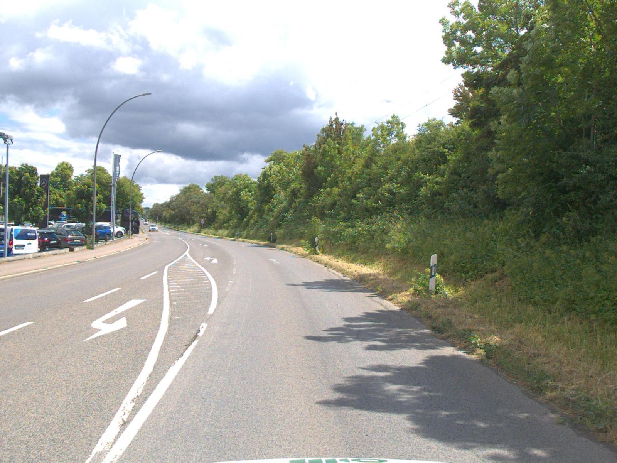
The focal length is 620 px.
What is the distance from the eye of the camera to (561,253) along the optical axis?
10620 millimetres

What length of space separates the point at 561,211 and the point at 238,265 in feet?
53.1

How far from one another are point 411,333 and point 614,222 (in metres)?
3.85

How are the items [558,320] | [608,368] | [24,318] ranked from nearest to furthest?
[608,368] → [558,320] → [24,318]

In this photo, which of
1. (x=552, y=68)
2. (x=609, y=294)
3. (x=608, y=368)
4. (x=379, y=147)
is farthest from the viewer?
(x=379, y=147)

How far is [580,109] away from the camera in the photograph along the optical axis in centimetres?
1115

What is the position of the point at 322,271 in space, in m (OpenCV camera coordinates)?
(0.53, 1.40, 22.92)

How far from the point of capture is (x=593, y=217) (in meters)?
10.9

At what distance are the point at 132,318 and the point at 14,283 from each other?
868 cm

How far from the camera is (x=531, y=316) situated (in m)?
9.41

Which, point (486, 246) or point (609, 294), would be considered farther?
point (486, 246)

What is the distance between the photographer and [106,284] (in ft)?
56.2

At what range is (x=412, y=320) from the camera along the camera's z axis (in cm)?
1096

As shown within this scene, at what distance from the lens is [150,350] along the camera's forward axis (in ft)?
25.4

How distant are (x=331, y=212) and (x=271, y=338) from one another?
1248 inches

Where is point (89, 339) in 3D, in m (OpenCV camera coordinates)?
(-2.99, 1.41, 8.52)

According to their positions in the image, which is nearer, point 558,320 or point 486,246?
point 558,320

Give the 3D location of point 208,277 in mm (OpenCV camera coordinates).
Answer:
(-3094, 1359, 19192)

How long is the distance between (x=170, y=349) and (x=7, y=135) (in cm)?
2086

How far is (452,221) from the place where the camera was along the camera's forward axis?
19939 millimetres

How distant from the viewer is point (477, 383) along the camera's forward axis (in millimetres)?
6432

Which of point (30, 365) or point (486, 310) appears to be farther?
point (486, 310)

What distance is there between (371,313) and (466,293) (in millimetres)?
2842
